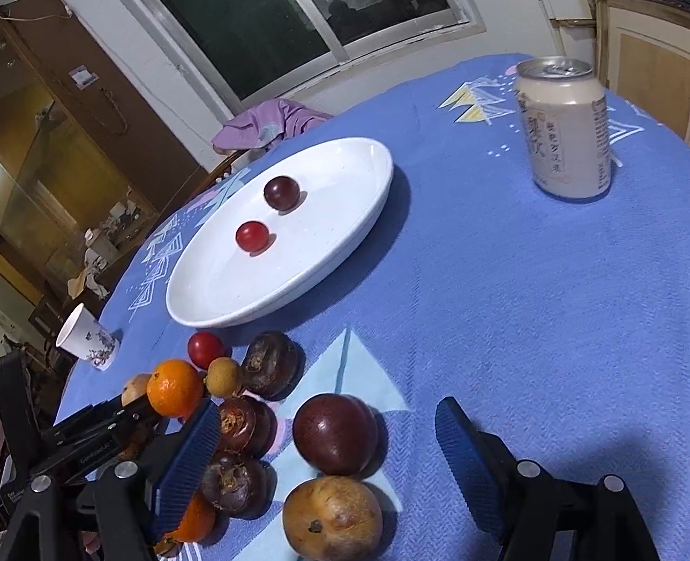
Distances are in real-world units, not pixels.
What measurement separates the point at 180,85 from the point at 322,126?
1.09 meters

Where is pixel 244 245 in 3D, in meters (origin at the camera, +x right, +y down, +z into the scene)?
(-0.097, -0.035, 0.310)

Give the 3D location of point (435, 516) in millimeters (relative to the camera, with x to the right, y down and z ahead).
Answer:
(41, 99, 111)

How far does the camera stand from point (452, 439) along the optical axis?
0.305ft

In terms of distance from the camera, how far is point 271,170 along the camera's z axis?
400mm

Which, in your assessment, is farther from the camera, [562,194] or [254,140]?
[254,140]

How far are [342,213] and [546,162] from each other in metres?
0.18

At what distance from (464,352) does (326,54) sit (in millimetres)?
1423

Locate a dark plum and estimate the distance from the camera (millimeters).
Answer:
(335, 434), 127 millimeters

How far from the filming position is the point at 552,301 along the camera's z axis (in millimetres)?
153

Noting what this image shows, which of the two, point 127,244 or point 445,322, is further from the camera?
point 127,244

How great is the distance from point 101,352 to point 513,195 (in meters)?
0.51

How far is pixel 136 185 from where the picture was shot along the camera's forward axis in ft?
3.45

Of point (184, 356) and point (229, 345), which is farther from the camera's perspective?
point (184, 356)

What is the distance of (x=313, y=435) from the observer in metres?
0.13

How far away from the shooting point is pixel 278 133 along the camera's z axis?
1.01 meters

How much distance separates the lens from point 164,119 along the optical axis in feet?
4.05

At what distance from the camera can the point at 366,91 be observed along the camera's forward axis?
1.18 m
